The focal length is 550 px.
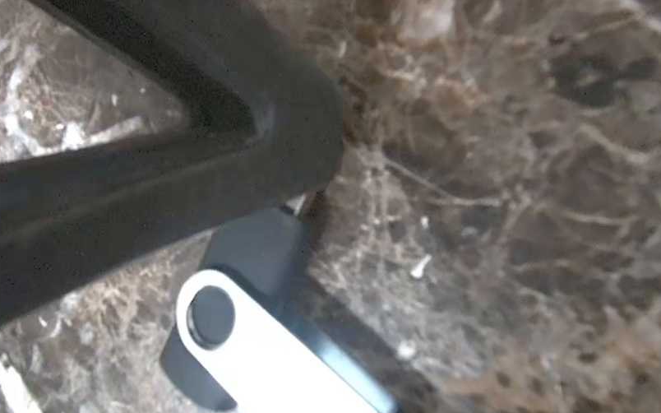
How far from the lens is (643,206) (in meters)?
0.084

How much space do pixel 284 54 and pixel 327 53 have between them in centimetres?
3.1

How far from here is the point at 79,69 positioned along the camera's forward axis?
0.464ft

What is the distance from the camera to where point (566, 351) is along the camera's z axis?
0.086m

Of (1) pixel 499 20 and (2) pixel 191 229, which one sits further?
(1) pixel 499 20

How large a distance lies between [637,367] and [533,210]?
25mm

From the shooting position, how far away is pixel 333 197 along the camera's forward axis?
4.17 inches

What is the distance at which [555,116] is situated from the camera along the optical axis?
9.0 cm

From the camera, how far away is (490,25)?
0.096 m

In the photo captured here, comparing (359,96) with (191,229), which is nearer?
(191,229)

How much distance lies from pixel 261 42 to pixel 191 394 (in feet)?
0.221

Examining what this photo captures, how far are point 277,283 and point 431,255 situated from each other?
2.8cm

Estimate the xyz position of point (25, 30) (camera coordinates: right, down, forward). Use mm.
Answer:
(-88, -47, 153)

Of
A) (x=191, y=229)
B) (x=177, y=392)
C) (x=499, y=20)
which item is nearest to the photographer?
(x=191, y=229)

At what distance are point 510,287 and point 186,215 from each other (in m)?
0.052

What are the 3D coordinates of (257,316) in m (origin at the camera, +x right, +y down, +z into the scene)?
(-0.013, 0.019, 0.099)

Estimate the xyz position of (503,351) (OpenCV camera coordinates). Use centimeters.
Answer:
(2.7, 2.2, 9.0)

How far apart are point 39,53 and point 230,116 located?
0.324ft

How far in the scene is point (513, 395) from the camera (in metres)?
0.089

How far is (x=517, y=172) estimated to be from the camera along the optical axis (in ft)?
0.302

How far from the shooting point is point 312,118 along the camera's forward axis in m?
0.087

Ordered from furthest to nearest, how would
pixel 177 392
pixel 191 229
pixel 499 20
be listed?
pixel 177 392
pixel 499 20
pixel 191 229

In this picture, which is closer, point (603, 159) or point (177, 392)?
point (603, 159)
